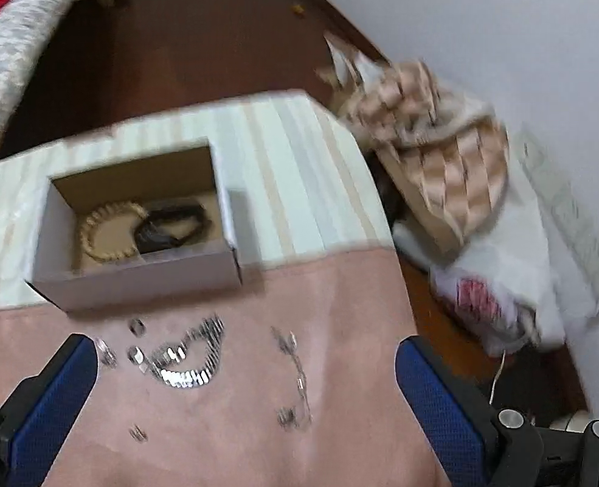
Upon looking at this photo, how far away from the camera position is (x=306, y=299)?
328 millimetres

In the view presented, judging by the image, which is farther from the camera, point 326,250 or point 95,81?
point 95,81

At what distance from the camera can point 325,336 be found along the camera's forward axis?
1.019 ft

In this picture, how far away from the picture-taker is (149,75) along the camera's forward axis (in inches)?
48.72

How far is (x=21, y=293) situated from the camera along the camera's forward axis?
0.308 metres

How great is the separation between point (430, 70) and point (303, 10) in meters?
0.910

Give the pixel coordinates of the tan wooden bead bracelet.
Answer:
(109, 234)

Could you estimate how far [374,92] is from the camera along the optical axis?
73.5 centimetres

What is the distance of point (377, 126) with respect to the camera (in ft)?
2.387

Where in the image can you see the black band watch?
(173, 224)

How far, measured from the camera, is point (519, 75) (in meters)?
0.643

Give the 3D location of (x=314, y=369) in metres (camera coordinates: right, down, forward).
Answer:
(0.014, 0.103, 0.295)

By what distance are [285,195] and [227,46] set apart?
1239 millimetres

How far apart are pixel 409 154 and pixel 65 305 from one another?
2.353ft

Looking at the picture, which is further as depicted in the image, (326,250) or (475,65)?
(475,65)

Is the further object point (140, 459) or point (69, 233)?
point (69, 233)

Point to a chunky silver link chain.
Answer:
(191,358)

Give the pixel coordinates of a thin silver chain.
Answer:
(299, 382)

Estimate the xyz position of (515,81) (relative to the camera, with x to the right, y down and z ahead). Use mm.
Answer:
(483, -339, 664)

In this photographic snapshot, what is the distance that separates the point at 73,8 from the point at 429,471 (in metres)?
2.584

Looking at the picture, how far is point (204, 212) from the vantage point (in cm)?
35.4
